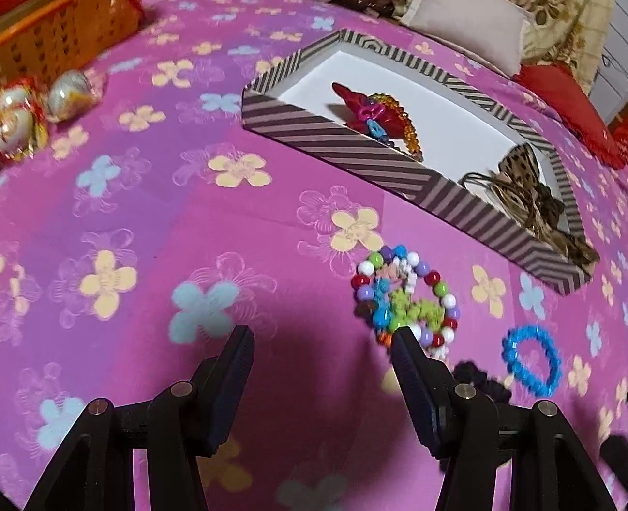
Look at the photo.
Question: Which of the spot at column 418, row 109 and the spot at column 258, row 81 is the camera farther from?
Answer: the spot at column 418, row 109

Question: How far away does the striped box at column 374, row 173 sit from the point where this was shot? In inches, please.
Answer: around 8.1 inches

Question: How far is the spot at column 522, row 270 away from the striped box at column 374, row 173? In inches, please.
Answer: around 6.0 inches

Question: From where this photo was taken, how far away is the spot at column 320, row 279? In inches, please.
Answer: around 6.6 inches

